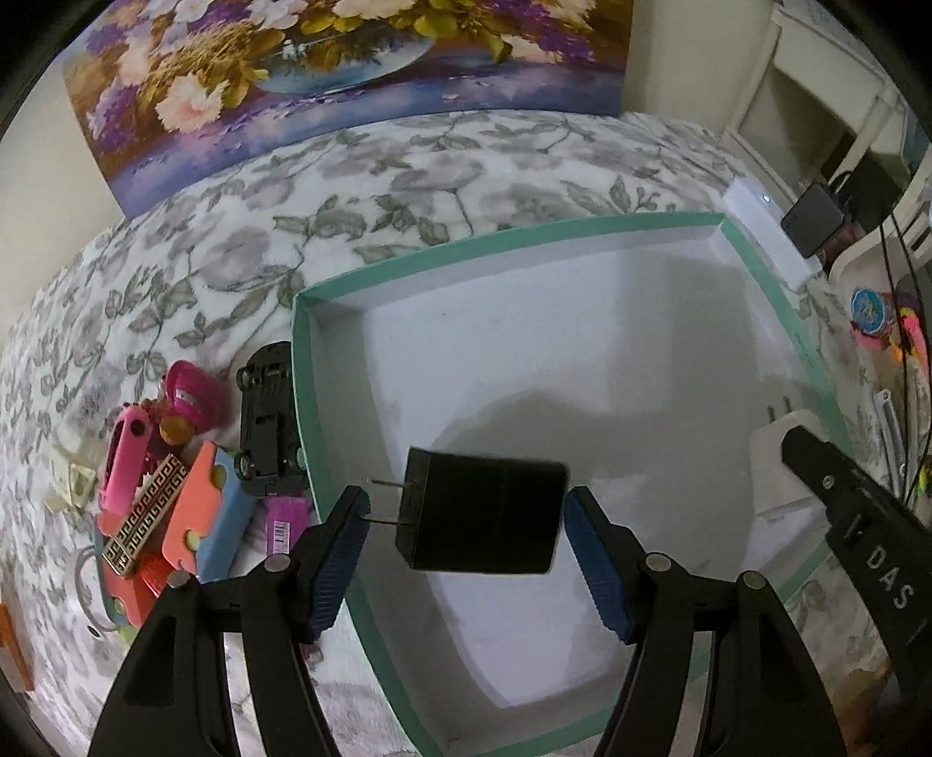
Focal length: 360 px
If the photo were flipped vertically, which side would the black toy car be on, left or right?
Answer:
Left.
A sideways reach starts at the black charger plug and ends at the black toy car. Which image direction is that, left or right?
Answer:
Left.
